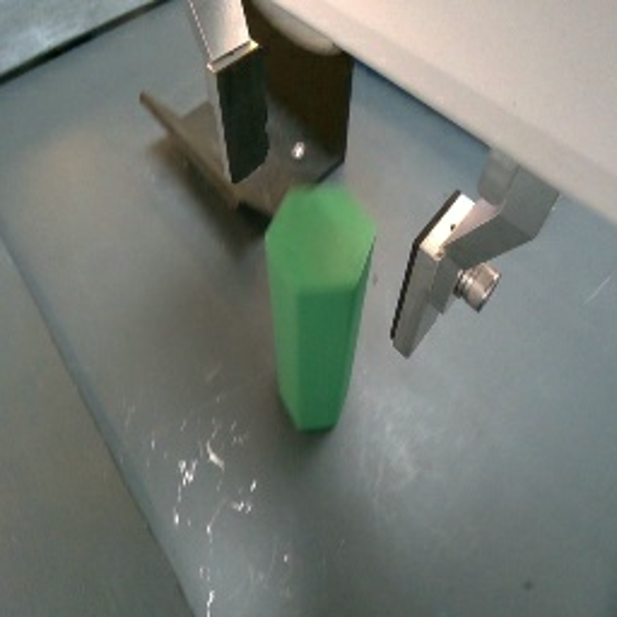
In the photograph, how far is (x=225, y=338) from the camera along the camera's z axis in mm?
235

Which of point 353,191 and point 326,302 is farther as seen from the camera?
point 353,191

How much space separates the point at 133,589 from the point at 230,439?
0.07 meters

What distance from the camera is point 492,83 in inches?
2.52

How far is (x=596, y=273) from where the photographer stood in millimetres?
254

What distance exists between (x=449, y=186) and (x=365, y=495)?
19.0 cm

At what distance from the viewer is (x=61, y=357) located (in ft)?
0.71

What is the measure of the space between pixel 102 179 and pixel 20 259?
7.3 centimetres

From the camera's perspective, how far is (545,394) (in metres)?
0.22

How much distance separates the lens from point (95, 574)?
0.506 ft

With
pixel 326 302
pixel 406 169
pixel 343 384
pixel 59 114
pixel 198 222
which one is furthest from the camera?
pixel 59 114

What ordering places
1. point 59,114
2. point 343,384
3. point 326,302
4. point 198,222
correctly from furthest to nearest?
1. point 59,114
2. point 198,222
3. point 343,384
4. point 326,302

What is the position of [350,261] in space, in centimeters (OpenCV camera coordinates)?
(1.7, -1.2, 13.2)

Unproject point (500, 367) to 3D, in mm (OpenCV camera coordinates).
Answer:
(120, 27, 225)

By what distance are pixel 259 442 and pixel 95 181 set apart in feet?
0.69

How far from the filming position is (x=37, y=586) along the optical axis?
0.14m

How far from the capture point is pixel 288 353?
0.541ft

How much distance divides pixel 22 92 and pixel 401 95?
348mm

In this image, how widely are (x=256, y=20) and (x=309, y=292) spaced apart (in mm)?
243

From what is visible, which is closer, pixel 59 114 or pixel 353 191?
pixel 353 191

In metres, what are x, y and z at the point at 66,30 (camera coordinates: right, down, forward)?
(-0.233, -0.207, 0.369)

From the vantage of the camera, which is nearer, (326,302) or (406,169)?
(326,302)

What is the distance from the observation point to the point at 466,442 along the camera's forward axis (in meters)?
0.21
